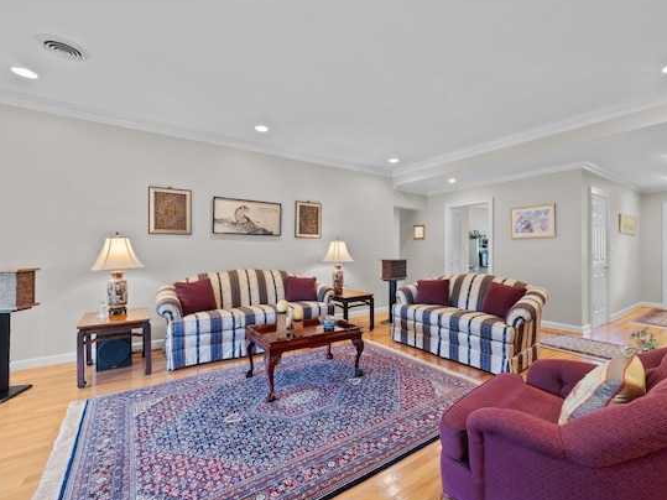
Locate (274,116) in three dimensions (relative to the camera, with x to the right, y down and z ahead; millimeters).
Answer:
(-642, -1460, 3517)

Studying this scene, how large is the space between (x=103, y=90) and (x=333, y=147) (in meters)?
2.62

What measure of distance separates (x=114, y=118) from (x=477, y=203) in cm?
546

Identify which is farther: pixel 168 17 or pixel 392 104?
pixel 392 104

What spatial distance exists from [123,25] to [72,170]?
6.36 feet

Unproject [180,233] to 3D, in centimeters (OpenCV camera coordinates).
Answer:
(-185, -20, 395)

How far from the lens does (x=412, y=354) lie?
11.5 feet

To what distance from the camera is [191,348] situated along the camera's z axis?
10.6 ft

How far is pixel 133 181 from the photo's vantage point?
369cm

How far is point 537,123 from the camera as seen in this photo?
349 centimetres

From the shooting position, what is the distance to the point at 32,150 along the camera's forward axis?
322 centimetres

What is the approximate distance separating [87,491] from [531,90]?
415 cm

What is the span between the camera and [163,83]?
285cm

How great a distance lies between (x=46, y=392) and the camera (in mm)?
2728

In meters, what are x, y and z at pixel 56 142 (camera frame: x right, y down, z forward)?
(-2.79, -1.08, 3.32)

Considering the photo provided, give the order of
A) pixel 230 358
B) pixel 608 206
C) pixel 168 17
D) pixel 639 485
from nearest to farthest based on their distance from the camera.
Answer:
pixel 639 485, pixel 168 17, pixel 230 358, pixel 608 206

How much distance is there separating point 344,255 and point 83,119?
11.2 ft

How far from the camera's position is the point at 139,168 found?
3.72 metres

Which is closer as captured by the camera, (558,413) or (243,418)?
(558,413)

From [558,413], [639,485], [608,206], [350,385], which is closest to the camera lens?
[639,485]

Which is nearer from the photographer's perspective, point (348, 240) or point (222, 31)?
point (222, 31)

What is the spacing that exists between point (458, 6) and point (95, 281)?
161 inches

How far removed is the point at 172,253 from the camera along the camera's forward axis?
155 inches
